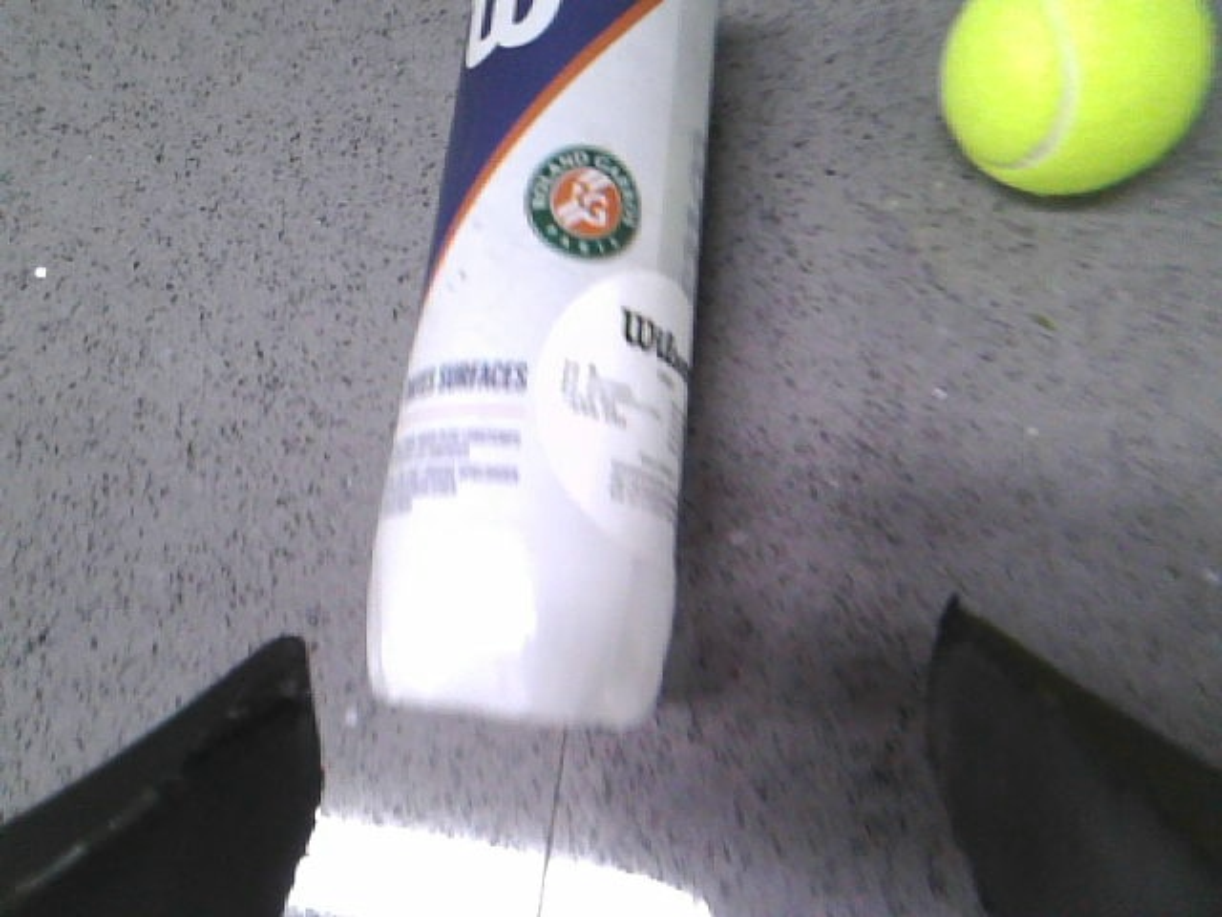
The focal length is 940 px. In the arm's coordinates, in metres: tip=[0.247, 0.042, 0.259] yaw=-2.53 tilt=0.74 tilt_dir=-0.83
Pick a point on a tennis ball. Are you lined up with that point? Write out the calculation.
Tennis ball: at (1066, 94)
Spot straight below the gripper: (694, 752)
Error right in the image ≈ 0.104 m
Error up in the image ≈ 0.152 m
Image right, in the arm's axes = (cos(yaw), sin(yaw)) = (cos(-2.53), sin(-2.53)) = (-0.819, -0.574)
Image up, in the arm's axes = (-sin(yaw), cos(yaw)) = (0.574, -0.819)
Move = error right * image right + error up * image up = 0.104 * (-0.819, -0.574) + 0.152 * (0.574, -0.819) = (0.002, -0.184) m
Target = tip + move = (0.247, 0.042) + (0.002, -0.184) = (0.249, -0.142) m
Distance to move = sqrt(0.002^2 + (-0.184)^2) = 0.184 m
Lined up (within 0.02 m)? 0.184 >= 0.02, so no
